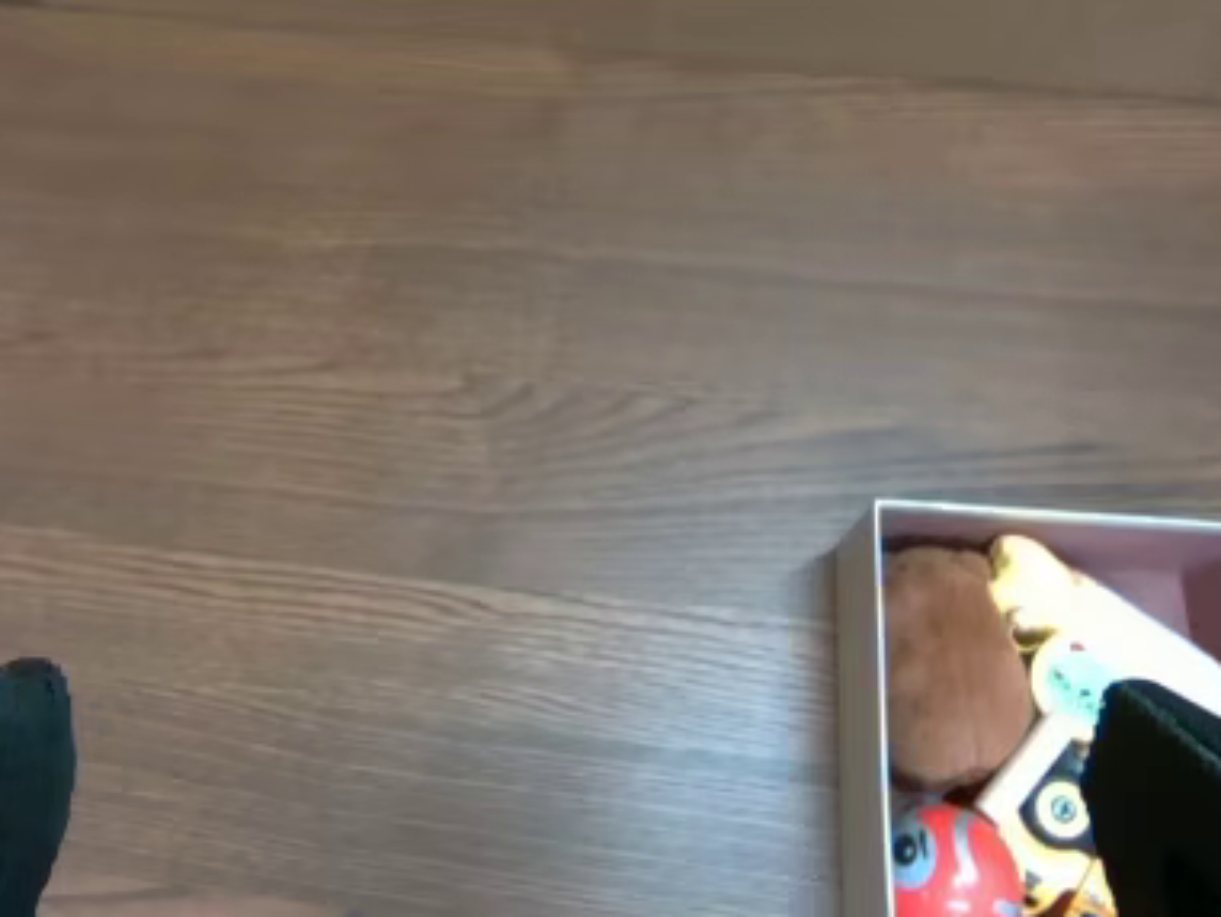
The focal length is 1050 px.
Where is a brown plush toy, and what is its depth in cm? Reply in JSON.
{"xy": [956, 668], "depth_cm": 47.1}
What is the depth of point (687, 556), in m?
0.57
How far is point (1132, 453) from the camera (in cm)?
60.1
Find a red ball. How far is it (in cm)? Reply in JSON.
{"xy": [979, 873], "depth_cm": 42.6}
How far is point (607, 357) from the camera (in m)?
0.62
